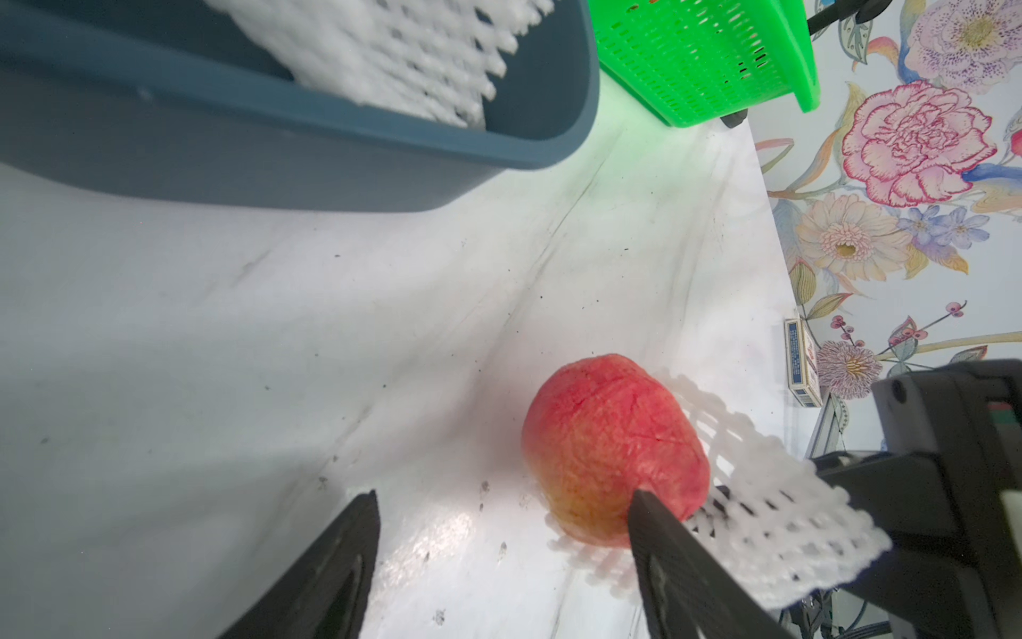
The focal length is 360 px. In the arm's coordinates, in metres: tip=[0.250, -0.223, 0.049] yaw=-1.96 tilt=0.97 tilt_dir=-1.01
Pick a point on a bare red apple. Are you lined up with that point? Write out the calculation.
Bare red apple: at (608, 433)
Going straight down, the gripper lands at: (434, 490)
Error right in the picture ≈ 0.016 m
Error up in the picture ≈ 0.019 m
Picture right, in the arm's axes = (cos(yaw), sin(yaw)) = (cos(-1.96), sin(-1.96)) = (-0.379, -0.925)
Picture up, in the arm's axes = (-sin(yaw), cos(yaw)) = (0.925, -0.379)
Move = error right × picture right + error up × picture up = 0.016 × (-0.379, -0.925) + 0.019 × (0.925, -0.379) = (0.012, -0.022) m
Goal = tip + move = (0.250, -0.223) + (0.012, -0.022) = (0.262, -0.245) m
Length of the move = √(0.012² + (-0.022)²) = 0.025 m
Lined up (within 0.02 m)? 0.025 ≥ 0.02, so no
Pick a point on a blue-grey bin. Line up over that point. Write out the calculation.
Blue-grey bin: at (200, 94)
Going straight down, the gripper lands at: (434, 490)
Error right in the picture ≈ -0.074 m
Error up in the picture ≈ 0.060 m
Picture right, in the arm's axes = (cos(yaw), sin(yaw)) = (cos(-1.96), sin(-1.96)) = (-0.379, -0.925)
Picture up, in the arm's axes = (-sin(yaw), cos(yaw)) = (0.925, -0.379)
Move = error right × picture right + error up × picture up = -0.074 × (-0.379, -0.925) + 0.060 × (0.925, -0.379) = (0.084, 0.046) m
Goal = tip + move = (0.250, -0.223) + (0.084, 0.046) = (0.334, -0.177) m
Length of the move = √(0.084² + 0.046²) = 0.096 m
Already lined up (within 0.02 m)? 0.096 ≥ 0.02, so no
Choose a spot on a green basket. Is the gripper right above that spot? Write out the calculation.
Green basket: at (704, 58)
Going straight down, the gripper lands at: (434, 490)
Error right in the picture ≈ 0.146 m
Error up in the picture ≈ 0.231 m
Picture right, in the arm's axes = (cos(yaw), sin(yaw)) = (cos(-1.96), sin(-1.96)) = (-0.379, -0.925)
Picture up, in the arm's axes = (-sin(yaw), cos(yaw)) = (0.925, -0.379)
Move = error right × picture right + error up × picture up = 0.146 × (-0.379, -0.925) + 0.231 × (0.925, -0.379) = (0.158, -0.223) m
Goal = tip + move = (0.250, -0.223) + (0.158, -0.223) = (0.408, -0.446) m
Length of the move = √(0.158² + (-0.223)²) = 0.273 m
Lined up (within 0.02 m)? 0.273 ≥ 0.02, so no
